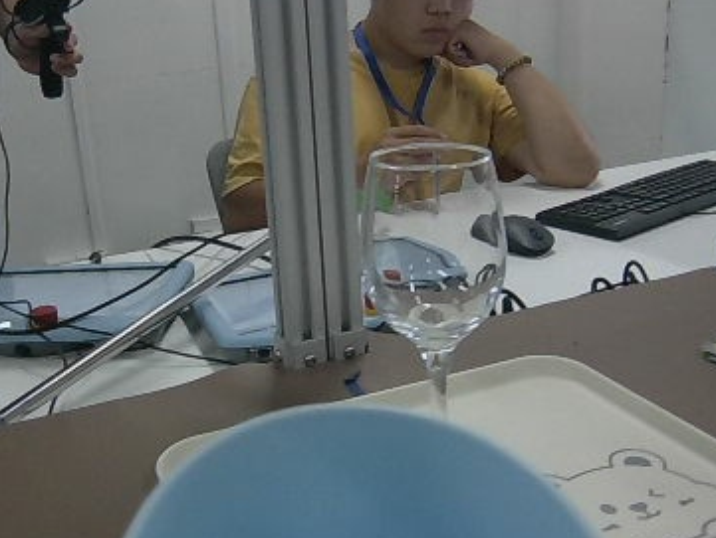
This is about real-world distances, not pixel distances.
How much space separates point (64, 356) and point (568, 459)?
1.962 feet

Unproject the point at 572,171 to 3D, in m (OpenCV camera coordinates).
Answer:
(0.351, -0.160, 1.555)

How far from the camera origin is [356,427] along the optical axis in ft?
0.663

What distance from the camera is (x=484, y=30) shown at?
1.586 metres

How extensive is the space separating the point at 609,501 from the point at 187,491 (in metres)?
0.384

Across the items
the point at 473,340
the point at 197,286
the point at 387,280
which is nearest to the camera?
the point at 387,280

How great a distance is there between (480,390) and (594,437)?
0.090m

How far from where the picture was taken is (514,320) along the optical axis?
0.770 m

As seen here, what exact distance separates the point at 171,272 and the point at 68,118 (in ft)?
4.781

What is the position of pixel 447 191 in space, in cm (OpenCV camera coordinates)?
(4.4, -3.8, 46.4)

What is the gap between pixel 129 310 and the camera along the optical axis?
3.351 ft

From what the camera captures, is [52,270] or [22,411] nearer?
[22,411]

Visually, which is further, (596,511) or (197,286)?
(197,286)

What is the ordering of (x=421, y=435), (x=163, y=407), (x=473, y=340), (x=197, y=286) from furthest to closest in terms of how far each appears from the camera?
(x=197, y=286) > (x=473, y=340) > (x=163, y=407) > (x=421, y=435)

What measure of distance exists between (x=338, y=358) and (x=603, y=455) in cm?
21.1

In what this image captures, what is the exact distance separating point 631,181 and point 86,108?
4.947ft

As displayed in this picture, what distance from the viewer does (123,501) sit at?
0.533 meters

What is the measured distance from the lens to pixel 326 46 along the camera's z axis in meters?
0.624

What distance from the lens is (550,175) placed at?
1576 millimetres

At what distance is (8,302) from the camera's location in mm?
1057

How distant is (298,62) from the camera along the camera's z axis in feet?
2.033

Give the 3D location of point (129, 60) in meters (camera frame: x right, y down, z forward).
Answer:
(-0.613, -0.561, 2.441)
